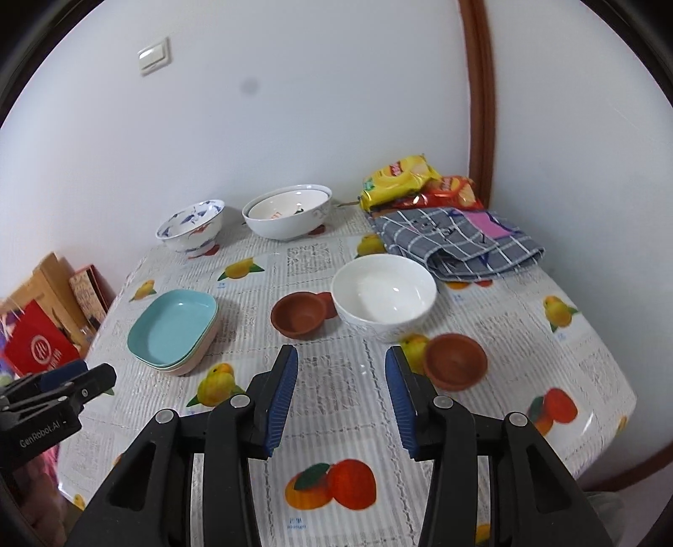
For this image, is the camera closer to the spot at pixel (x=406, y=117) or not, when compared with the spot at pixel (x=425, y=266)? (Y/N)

N

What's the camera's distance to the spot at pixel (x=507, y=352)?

26.2 centimeters

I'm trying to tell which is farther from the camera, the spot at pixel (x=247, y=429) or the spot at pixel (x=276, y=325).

the spot at pixel (x=276, y=325)

